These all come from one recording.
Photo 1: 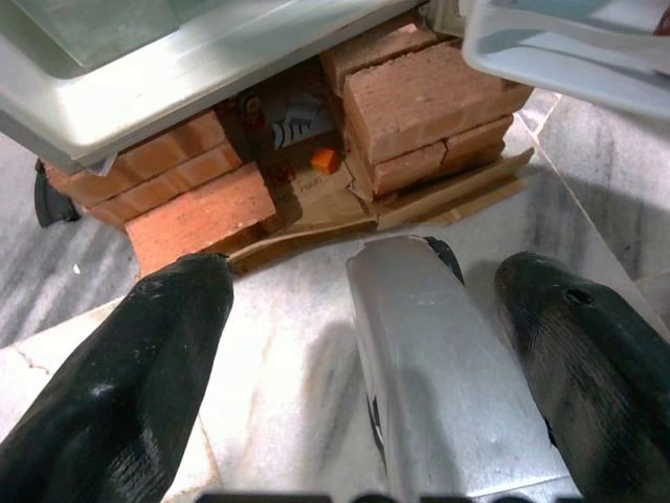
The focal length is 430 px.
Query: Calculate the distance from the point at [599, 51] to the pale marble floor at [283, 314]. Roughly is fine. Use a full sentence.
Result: The segment joining the point at [599, 51] and the pale marble floor at [283, 314] has a length of 18in.
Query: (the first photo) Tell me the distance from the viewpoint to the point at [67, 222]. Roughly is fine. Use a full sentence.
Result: The distance from the camera to the point at [67, 222] comes out to 26in.
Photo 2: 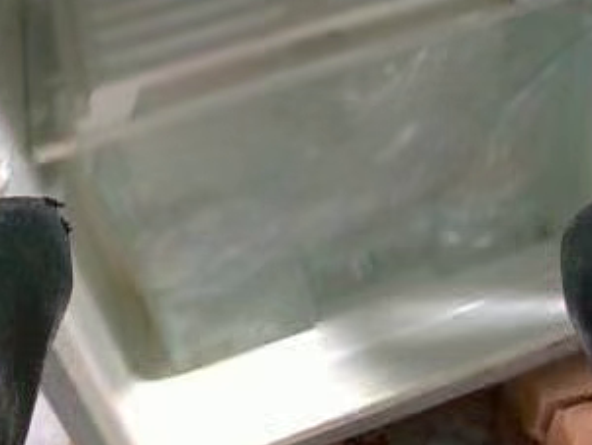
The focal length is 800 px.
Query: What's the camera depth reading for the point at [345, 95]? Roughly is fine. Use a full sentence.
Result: Seen from the camera, the point at [345, 95] lies at a depth of 20in.
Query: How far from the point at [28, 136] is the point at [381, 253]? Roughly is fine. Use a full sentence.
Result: Between the point at [381, 253] and the point at [28, 136], the distance is 11in.
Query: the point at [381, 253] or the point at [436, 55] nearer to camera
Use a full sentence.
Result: In the comparison between the point at [381, 253] and the point at [436, 55], the closer to the camera is the point at [436, 55].
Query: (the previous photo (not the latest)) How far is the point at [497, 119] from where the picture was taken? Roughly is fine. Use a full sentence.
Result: The distance from the camera to the point at [497, 119] is 21in.
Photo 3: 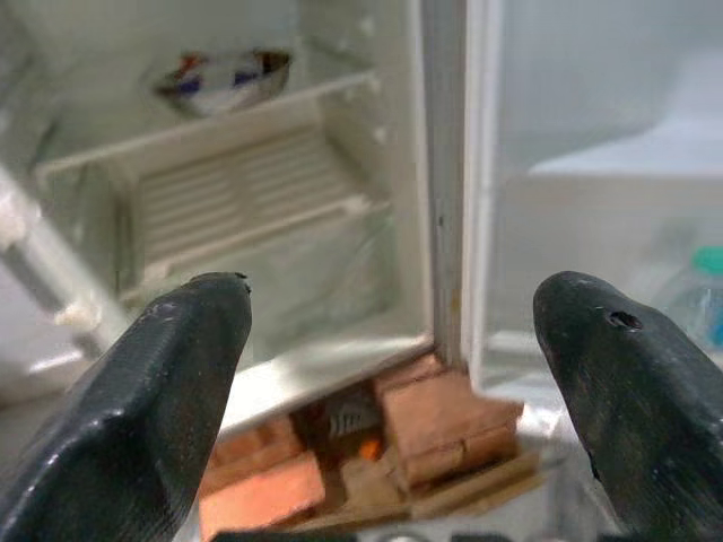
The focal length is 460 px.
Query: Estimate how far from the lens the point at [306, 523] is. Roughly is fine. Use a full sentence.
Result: The camera is separated from the point at [306, 523] by 29in.
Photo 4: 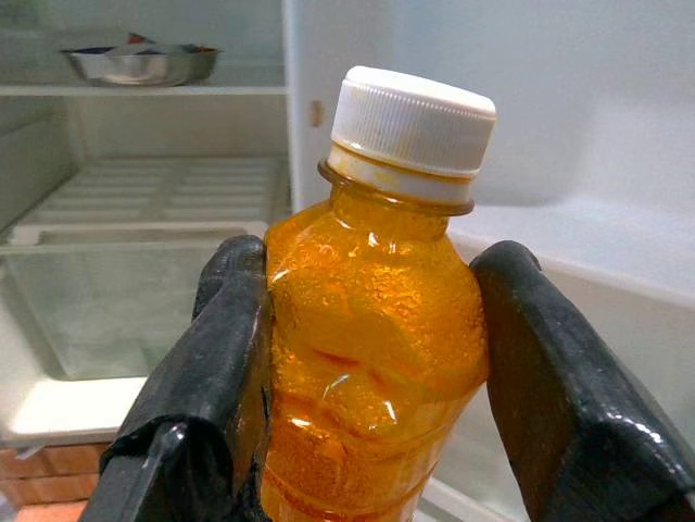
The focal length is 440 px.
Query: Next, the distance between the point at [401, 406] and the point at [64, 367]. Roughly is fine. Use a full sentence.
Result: The straight-line distance between the point at [401, 406] and the point at [64, 367] is 27in.
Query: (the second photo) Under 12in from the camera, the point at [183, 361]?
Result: No.
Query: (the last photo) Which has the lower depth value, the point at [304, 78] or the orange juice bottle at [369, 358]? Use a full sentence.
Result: Of the point at [304, 78] and the orange juice bottle at [369, 358], nearest the camera position is the orange juice bottle at [369, 358].
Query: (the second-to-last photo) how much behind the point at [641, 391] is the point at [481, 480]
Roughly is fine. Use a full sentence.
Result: The depth gap between the point at [641, 391] and the farther point at [481, 480] is 28in.
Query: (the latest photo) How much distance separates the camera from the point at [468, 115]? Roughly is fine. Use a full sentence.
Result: Along the camera's viewing axis, the point at [468, 115] is 3in out.
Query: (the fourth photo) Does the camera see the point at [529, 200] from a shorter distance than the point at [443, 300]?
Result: No.
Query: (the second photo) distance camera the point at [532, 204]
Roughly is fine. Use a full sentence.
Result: The scene depth at the point at [532, 204] is 25in.
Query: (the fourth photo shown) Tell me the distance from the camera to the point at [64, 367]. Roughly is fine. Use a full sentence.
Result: The image puts the point at [64, 367] at a depth of 24in.
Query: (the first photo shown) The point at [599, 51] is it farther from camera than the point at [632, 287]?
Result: No.
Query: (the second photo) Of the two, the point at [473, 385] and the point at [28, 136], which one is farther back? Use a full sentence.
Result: Between the point at [473, 385] and the point at [28, 136], the more distant from the lens is the point at [473, 385].
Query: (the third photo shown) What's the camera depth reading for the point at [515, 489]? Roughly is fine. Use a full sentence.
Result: The z-distance from the camera to the point at [515, 489] is 31in.
